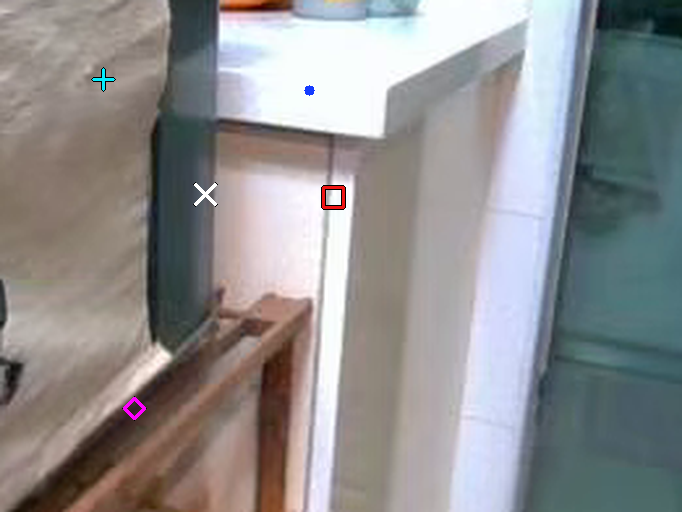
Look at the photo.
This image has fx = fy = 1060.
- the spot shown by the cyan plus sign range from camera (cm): 46
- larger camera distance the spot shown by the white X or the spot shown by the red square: spot shown by the red square
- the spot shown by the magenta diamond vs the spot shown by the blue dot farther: spot shown by the blue dot
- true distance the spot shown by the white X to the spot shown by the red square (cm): 16
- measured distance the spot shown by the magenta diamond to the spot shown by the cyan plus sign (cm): 22
